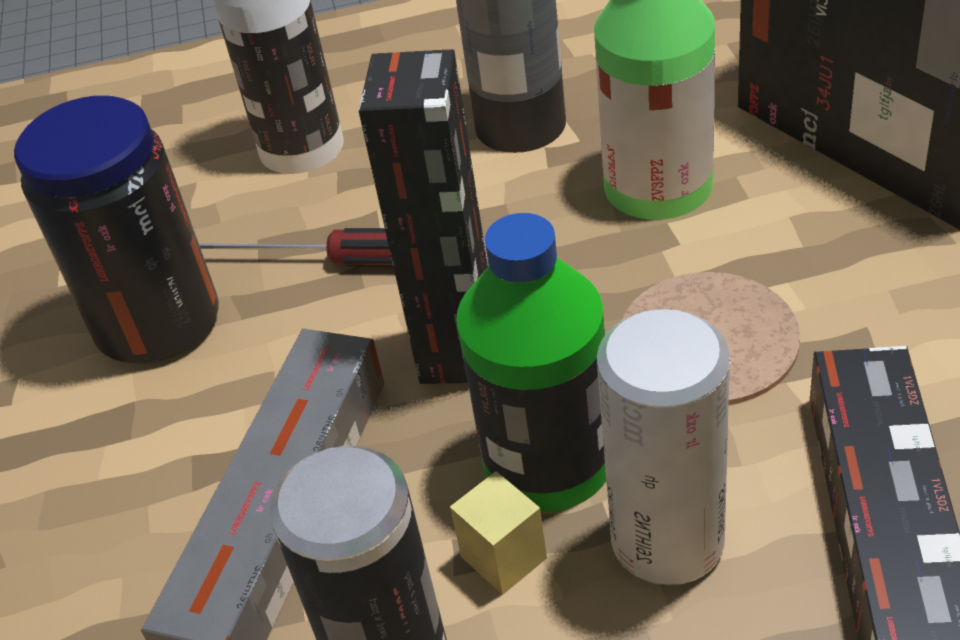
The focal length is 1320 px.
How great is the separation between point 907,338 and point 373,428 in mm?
286

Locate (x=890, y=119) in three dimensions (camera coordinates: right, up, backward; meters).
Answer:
(0.232, 0.113, -0.745)

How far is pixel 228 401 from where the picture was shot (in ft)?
2.366

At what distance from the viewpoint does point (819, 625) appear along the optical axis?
0.585 metres

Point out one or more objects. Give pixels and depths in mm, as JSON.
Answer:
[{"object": "bottle", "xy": [535, 365], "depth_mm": 570}, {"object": "jar", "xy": [117, 227], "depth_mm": 674}]

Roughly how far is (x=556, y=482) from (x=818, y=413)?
13.4 cm

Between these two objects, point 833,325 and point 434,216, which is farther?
point 833,325

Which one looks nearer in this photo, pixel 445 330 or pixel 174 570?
pixel 174 570

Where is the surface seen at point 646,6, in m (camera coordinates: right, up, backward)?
(0.088, 0.166, -0.698)

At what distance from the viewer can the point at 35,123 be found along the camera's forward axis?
685 mm

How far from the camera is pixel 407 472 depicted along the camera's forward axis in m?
0.672

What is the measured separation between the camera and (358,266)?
2.578 feet

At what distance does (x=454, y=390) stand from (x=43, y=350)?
24.8cm

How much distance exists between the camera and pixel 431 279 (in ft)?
2.149

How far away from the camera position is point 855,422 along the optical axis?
61.4 centimetres

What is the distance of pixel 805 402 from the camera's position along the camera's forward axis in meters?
0.674

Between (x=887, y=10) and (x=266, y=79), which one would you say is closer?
(x=887, y=10)

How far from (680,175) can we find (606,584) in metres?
0.261
